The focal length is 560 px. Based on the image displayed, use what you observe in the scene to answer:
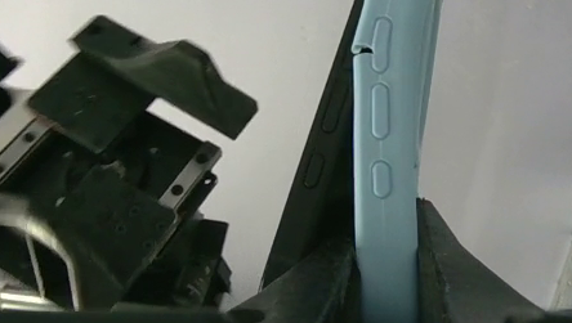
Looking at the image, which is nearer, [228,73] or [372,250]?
[372,250]

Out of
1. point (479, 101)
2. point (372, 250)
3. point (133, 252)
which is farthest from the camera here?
point (479, 101)

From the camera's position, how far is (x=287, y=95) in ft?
2.34

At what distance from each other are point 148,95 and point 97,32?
50 millimetres

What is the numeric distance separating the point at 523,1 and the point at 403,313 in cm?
60.8

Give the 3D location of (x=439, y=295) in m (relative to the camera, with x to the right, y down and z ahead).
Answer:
(0.023, 0.020, 0.082)

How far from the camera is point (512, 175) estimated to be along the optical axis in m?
0.71

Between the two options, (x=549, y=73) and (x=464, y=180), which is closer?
(x=549, y=73)

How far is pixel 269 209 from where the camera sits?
79.1 cm

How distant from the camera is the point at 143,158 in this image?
29.8 centimetres

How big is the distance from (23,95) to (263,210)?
1.612 feet

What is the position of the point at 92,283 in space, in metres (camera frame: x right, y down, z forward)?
(-0.076, 0.049, 0.245)

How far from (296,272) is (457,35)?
0.61 metres

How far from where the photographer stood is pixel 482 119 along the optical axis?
0.68 metres

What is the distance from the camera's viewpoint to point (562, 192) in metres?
0.70

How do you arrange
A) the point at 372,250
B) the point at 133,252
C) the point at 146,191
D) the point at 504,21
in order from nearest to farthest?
the point at 372,250 → the point at 133,252 → the point at 146,191 → the point at 504,21

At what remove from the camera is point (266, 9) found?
67.2cm

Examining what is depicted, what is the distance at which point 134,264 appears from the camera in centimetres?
26.5

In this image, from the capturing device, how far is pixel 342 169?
0.401 ft

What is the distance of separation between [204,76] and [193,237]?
0.567ft

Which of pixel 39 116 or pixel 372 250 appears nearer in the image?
pixel 372 250

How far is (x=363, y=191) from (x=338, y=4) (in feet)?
1.91

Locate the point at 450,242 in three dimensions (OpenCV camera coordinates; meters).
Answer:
(0.032, 0.016, 0.105)
